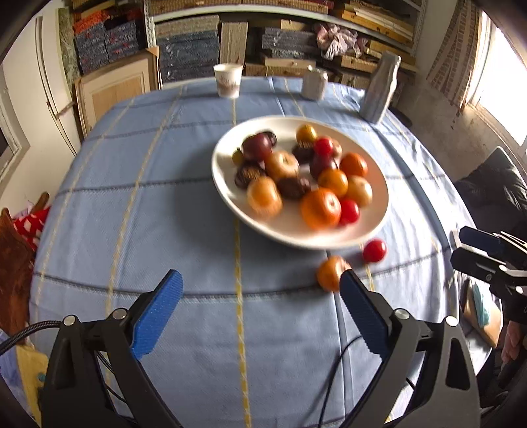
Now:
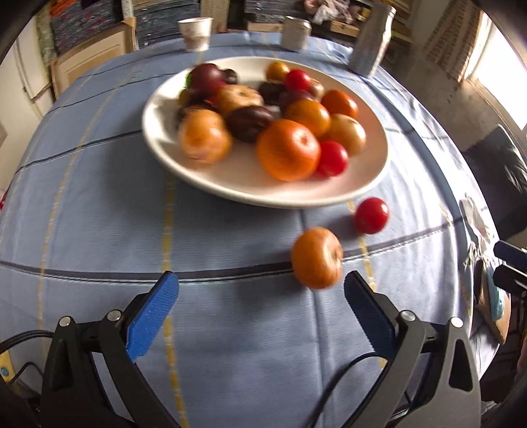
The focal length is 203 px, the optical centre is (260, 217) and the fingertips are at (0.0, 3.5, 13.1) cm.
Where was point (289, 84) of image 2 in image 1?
[318, 150]
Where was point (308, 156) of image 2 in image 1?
[334, 214]
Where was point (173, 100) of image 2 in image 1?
[228, 157]
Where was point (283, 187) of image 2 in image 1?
[317, 234]
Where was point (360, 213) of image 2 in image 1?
[367, 250]
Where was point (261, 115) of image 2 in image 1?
[303, 183]
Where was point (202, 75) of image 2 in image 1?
[257, 145]
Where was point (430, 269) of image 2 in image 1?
[420, 287]
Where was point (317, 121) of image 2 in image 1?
[339, 186]
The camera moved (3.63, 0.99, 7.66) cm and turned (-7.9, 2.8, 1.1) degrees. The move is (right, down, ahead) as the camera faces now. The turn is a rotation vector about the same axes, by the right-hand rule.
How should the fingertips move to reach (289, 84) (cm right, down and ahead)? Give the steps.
Same point in image 1: (318, 150)
Lens distortion: too large to triangulate
Depth ≈ 18.5 cm
Right of the camera ≈ 3.1 cm
Down from the camera ≈ -14.5 cm
From the fingertips = (right, down, depth) − fingertips = (3.1, -14.5, 18.5) − (0.0, 3.5, 13.1) = (3.1, -18.0, 5.4) cm
Between the fingers? no
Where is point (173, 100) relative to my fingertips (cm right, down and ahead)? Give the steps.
Same point in image 1: (228, 157)
Lens distortion: too large to triangulate
Depth ≈ 18.7 cm
Right of the camera ≈ -9.9 cm
Down from the camera ≈ -13.3 cm
From the fingertips = (right, down, depth) − fingertips = (-9.9, -13.3, 18.7) − (0.0, 3.5, 13.1) = (-9.9, -16.8, 5.6) cm
Between the fingers? no
